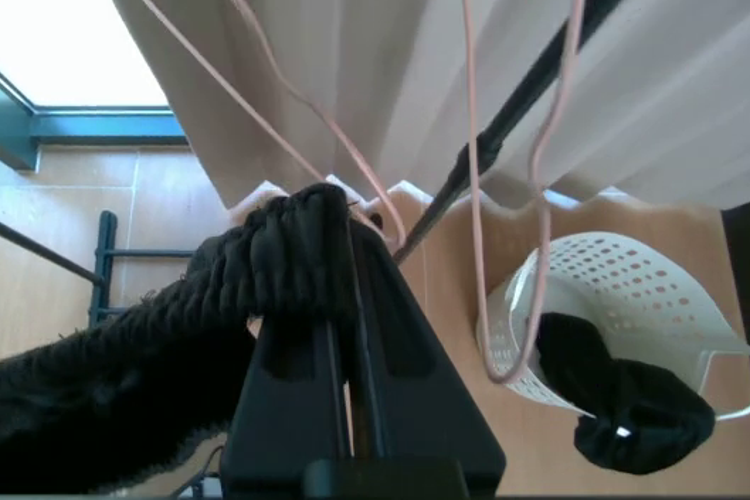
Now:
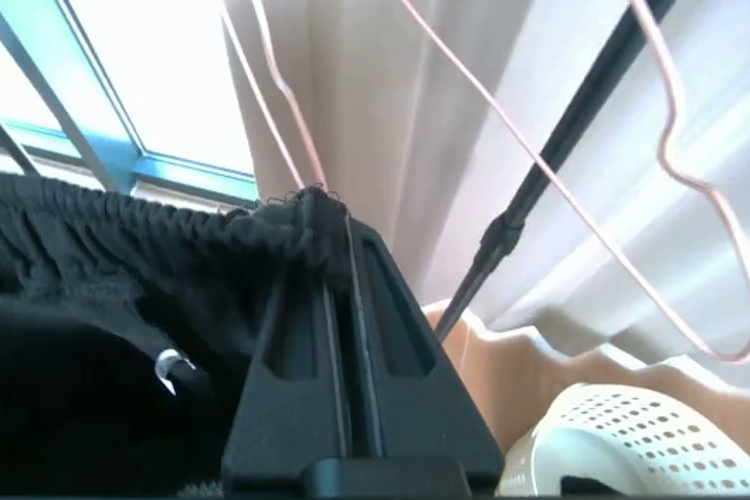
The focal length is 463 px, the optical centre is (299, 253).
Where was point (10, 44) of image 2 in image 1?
out of view
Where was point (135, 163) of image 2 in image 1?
[29, 125]
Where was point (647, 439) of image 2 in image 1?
[593, 272]
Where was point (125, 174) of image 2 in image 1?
[23, 142]
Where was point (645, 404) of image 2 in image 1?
[592, 245]
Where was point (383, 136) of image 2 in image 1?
[313, 50]
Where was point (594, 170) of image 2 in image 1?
[535, 43]
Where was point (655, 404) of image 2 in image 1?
[600, 243]
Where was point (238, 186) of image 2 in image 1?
[155, 122]
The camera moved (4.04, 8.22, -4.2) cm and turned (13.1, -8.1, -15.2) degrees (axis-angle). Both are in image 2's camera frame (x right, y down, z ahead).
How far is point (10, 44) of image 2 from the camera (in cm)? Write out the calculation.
Match in image 1: out of view, so can't triangulate
Estimated depth ≈ 104.0 cm
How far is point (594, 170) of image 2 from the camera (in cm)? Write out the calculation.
Match in image 1: (535, 43)
Lens distortion: small
With the camera's turn undone = (535, 43) rotated by (-13.1, 8.1, 15.2) degrees = (642, 224)
Shift in y = 224 − 170 = 54 px
Pixels from centre = 224 − 253 = -29 px
Depth = (focal length × move down − pixels from centre × move ahead) / shift = (463 × 8.22 − (-29) × (-4.2)) / 54 = (3805.86 − 121.8) / 54 = 3684.06 / 54 = 68.2 cm
